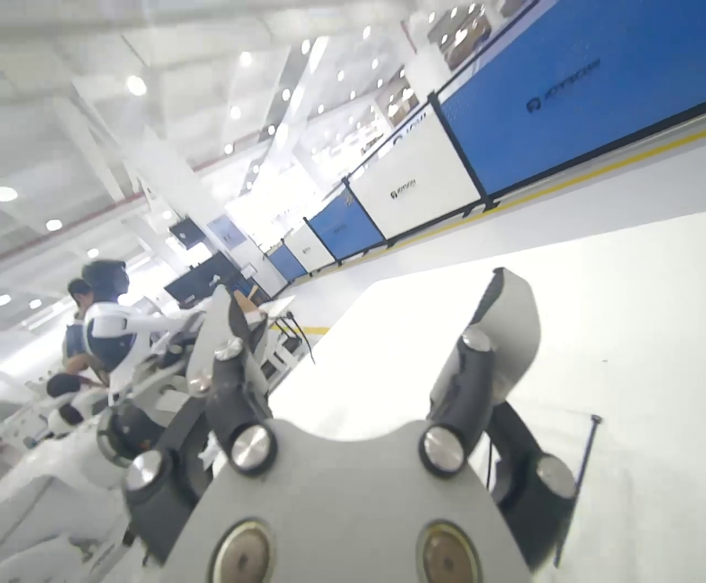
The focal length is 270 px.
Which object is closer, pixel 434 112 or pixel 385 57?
pixel 434 112

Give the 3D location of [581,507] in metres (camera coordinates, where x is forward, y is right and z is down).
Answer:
(0.168, 0.152, 0.156)

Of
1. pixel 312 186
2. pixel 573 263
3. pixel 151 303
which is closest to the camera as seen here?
pixel 573 263

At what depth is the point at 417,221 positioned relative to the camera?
2.88m

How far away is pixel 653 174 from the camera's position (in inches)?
52.49

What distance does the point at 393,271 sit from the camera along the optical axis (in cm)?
252.9

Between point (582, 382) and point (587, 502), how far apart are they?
0.10m

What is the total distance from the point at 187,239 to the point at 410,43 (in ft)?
22.68

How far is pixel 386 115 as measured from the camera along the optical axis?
6.36 meters

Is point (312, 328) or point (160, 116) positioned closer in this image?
point (312, 328)

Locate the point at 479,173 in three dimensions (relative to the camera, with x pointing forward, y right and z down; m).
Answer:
(2.217, 1.085, -0.942)

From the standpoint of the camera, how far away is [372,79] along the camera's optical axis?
6395 millimetres

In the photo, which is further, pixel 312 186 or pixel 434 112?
pixel 312 186

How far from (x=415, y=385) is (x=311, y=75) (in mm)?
7406

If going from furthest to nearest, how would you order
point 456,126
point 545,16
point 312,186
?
point 312,186 > point 456,126 > point 545,16

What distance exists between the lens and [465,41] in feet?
18.59

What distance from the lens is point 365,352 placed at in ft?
1.60

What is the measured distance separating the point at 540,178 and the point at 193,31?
6139 millimetres

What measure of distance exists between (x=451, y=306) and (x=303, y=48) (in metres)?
7.87

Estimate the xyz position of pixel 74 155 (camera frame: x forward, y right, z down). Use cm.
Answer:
(457.1, -533.9, -232.9)

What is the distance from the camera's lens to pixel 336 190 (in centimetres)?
328.6

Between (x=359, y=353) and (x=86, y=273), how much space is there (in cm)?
171.3

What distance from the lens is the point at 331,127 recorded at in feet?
20.26
